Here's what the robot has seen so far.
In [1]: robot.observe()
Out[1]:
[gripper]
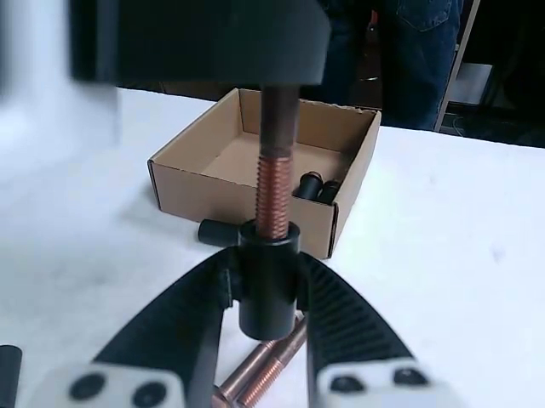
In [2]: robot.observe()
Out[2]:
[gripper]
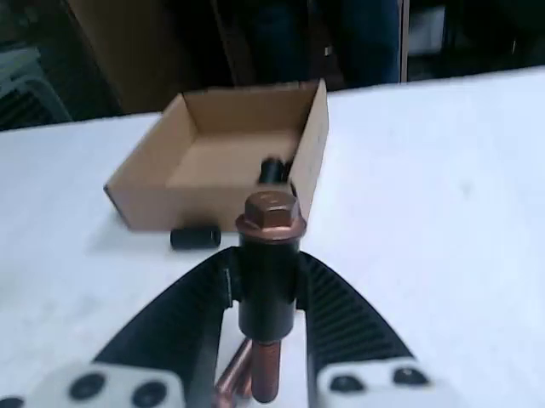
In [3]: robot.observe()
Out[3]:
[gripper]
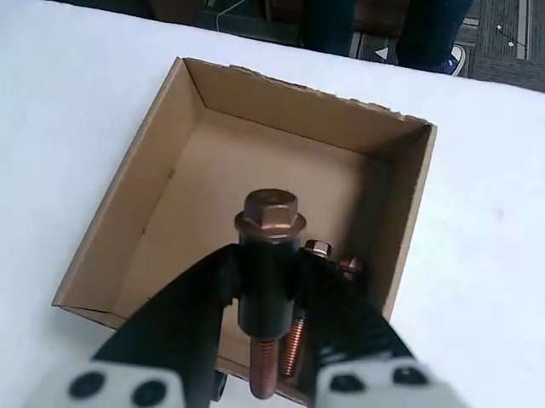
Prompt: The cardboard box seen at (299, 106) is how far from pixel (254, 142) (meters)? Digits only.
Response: 0.045

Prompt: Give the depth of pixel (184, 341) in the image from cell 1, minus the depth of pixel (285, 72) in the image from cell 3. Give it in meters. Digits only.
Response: -0.197

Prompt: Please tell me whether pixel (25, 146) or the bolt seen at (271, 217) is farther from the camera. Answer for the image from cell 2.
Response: pixel (25, 146)

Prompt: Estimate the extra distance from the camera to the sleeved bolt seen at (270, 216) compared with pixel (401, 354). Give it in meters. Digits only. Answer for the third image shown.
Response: 0.038

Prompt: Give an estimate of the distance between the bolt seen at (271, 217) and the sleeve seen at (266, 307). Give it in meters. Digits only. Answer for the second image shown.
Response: 0.033

